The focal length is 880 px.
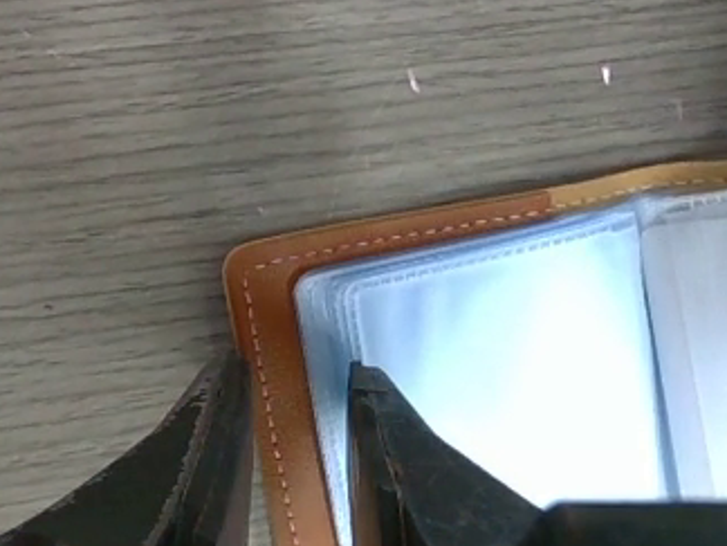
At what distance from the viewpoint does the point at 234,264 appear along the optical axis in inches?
5.79

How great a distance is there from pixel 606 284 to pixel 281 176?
62mm

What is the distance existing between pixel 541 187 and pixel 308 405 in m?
0.056

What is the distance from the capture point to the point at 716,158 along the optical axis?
0.164 metres

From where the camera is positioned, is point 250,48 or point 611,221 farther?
point 611,221

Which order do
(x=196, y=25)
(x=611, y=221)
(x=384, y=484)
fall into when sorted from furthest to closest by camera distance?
(x=611, y=221) > (x=196, y=25) > (x=384, y=484)

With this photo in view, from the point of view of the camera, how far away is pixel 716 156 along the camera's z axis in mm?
164

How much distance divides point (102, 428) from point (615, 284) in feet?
0.311

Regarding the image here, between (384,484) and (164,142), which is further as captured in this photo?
(164,142)

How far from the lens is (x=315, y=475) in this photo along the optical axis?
0.161m

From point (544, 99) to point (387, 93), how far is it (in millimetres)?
28

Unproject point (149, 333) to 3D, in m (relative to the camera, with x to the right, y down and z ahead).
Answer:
(-0.036, 0.010, 0.148)

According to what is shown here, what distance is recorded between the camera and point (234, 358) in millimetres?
145

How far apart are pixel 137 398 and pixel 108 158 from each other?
4.2 cm

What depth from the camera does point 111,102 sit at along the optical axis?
0.135 meters

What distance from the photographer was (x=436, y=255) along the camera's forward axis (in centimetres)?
15.3

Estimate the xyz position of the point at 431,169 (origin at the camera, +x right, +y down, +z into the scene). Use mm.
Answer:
(11, -18, 151)

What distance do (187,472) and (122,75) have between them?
6.8 cm

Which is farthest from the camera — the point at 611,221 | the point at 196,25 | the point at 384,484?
the point at 611,221

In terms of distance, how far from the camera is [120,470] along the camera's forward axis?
9.5 centimetres

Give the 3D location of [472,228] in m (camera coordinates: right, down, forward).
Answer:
(0.019, -0.008, 0.154)

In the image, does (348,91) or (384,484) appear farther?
(348,91)

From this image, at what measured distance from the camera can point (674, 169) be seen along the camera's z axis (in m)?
0.161
